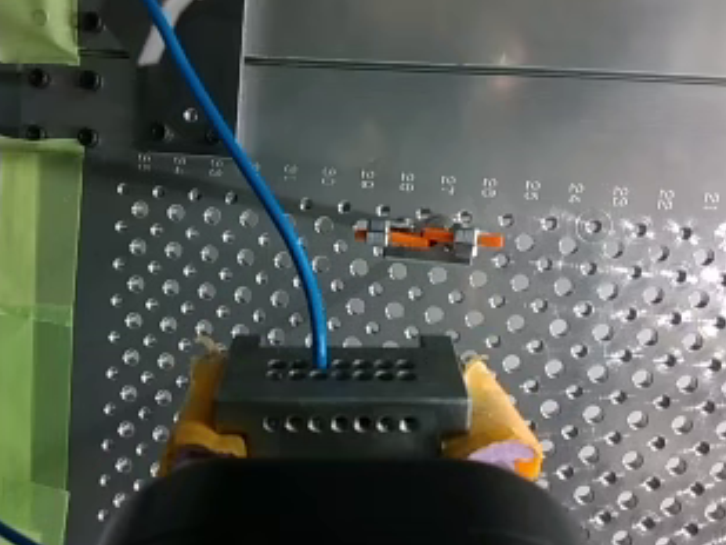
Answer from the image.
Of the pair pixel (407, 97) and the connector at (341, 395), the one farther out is pixel (407, 97).
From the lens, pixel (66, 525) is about 15.3 in away.
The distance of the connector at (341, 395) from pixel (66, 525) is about 13.4 in.
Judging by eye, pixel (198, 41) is 14.2 in from the camera.
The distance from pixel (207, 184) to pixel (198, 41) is 2.8 in.
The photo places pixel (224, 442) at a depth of 4.4 in.
